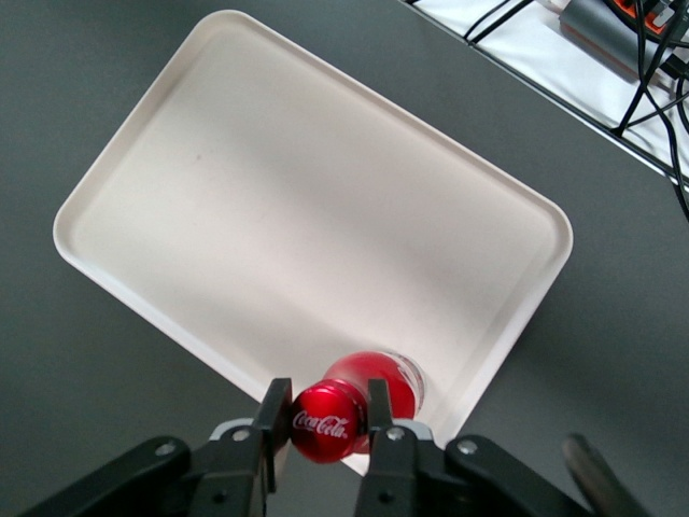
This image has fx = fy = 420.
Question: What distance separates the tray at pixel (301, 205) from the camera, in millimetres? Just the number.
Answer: 357

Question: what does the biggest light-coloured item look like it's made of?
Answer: It looks like smooth, rigid plastic.

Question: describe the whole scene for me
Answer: A white rectangular tray with rounded corners lies at an angle on a dark grey surface. At its lower edge, a Coca-Cola bottle with a red cap sits between the black fingers of a gripper. Black cables and a grey device with an orange-red part show in the top right corner.

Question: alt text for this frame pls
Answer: A red-capped Coca-Cola bottle between black gripper fingers at the edge of a white tray.

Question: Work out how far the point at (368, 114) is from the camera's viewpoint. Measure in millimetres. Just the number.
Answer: 364

